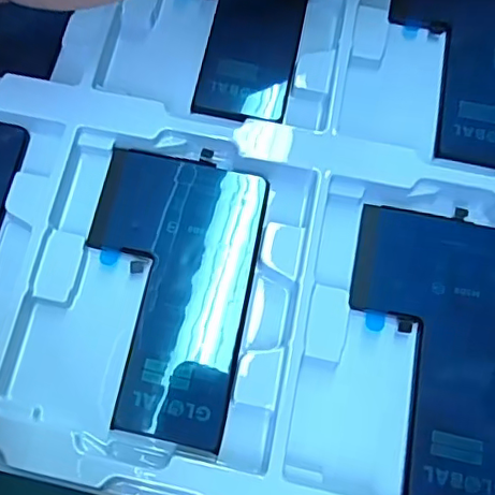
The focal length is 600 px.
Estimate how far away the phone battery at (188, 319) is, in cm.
22.6
